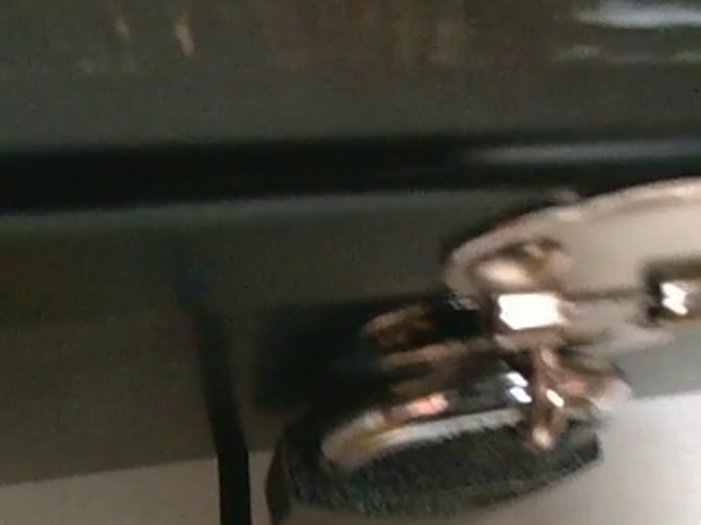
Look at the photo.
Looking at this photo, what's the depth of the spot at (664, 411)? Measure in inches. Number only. 4.9
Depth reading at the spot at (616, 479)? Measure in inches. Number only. 4.7
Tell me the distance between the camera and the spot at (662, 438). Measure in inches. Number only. 4.9
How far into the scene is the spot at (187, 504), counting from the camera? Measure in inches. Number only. 4.3
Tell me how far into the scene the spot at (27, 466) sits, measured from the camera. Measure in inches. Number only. 3.9
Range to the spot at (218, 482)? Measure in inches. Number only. 4.4
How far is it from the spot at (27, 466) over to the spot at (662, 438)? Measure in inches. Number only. 3.4
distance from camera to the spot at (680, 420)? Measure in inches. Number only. 4.9
